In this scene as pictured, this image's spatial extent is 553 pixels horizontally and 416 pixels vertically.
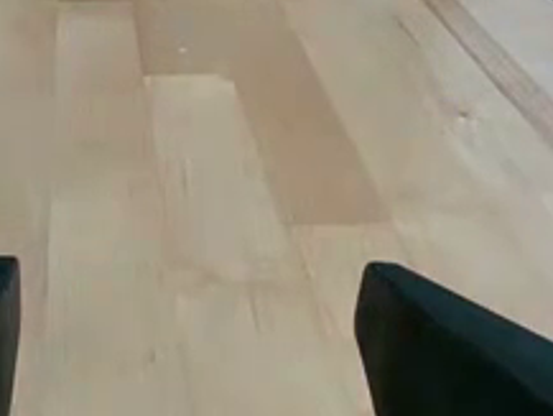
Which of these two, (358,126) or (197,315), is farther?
(358,126)

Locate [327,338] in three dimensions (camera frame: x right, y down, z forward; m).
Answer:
(0.016, 0.045, 0.298)

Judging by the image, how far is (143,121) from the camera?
15.81 inches

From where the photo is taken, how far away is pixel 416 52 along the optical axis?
1.618 ft

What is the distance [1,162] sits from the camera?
0.359 meters

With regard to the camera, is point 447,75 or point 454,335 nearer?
point 454,335

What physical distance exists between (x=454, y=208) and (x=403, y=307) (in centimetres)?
28.0

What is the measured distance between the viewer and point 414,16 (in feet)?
1.756

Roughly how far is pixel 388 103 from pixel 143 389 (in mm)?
229

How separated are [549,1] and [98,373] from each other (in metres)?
0.428

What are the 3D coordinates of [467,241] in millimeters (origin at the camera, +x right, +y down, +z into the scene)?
(74, 13, 353)

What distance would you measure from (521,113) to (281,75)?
0.122 m

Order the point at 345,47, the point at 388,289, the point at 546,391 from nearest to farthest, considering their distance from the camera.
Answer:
the point at 546,391 < the point at 388,289 < the point at 345,47

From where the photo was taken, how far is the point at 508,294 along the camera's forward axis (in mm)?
330

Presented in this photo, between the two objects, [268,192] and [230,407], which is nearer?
[230,407]

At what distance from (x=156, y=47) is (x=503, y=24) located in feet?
0.720

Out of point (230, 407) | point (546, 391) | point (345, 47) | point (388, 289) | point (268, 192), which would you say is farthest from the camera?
point (345, 47)

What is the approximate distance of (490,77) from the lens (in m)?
0.474

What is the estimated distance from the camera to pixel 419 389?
0.095 m

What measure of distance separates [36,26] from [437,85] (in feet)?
0.757

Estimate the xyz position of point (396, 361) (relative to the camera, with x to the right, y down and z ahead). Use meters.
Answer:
(0.013, 0.017, 0.100)

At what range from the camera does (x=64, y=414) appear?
255 mm

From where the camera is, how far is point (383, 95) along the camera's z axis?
1.462 ft
